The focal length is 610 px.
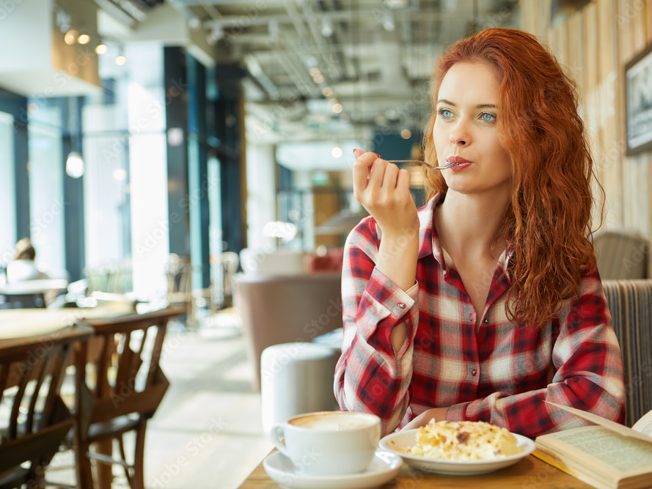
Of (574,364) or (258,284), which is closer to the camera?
(574,364)

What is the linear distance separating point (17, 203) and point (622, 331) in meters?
7.92

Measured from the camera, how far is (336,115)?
47.2 ft

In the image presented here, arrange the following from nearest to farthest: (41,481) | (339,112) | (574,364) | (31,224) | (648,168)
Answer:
(574,364) < (41,481) < (648,168) < (31,224) < (339,112)

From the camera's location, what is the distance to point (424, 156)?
1470mm

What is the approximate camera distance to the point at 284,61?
1101 centimetres

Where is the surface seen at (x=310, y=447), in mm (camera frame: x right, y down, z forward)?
(-16, 211, 635)

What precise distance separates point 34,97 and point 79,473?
6833 mm

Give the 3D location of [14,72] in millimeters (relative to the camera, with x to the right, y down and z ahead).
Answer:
(-3339, -1847, 6623)

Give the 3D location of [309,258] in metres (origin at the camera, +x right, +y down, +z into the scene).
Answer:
(-0.20, 0.18, 7.75)

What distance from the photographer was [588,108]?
443 cm

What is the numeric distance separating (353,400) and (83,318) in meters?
1.66

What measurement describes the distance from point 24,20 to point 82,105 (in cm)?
280

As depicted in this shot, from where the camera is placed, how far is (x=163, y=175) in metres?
9.62

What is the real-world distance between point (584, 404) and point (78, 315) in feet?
7.27

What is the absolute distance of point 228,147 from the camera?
11.9m

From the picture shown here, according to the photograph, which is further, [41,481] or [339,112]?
[339,112]

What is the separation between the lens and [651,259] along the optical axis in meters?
3.15

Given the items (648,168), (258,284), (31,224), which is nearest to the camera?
(648,168)

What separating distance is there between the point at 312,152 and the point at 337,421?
18.6 metres

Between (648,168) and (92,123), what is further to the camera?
(92,123)

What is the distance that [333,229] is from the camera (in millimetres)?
6472

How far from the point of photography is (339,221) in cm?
647
